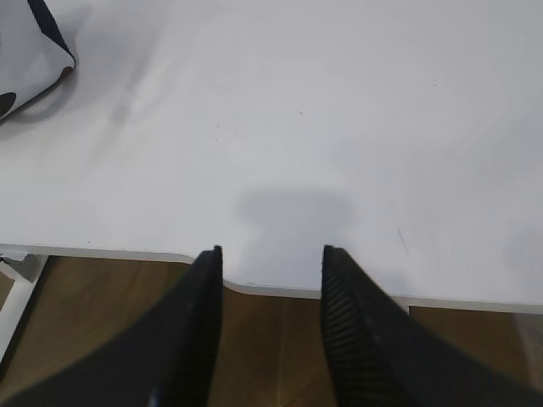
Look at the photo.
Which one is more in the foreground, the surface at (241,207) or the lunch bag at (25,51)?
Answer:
surface at (241,207)
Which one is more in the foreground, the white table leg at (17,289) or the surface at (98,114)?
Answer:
surface at (98,114)
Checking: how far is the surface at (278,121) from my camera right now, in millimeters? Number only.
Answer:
445
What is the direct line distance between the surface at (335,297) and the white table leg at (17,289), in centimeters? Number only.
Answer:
137.6
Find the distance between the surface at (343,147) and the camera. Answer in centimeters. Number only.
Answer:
42.1
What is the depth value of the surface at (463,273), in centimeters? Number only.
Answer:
33.8
